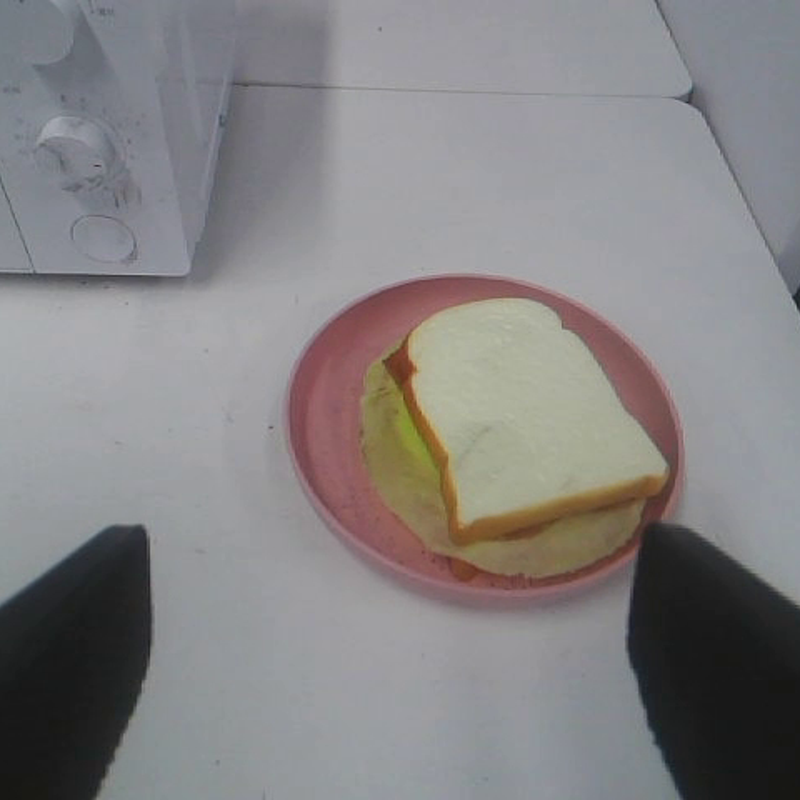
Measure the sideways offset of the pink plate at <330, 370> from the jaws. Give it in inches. 1.2 inches to the left
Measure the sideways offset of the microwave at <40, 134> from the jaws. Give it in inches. 6.8 inches to the left
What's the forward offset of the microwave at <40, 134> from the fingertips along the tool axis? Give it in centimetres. 34.5 centimetres
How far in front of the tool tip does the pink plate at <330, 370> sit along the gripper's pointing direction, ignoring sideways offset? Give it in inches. 13.5 inches
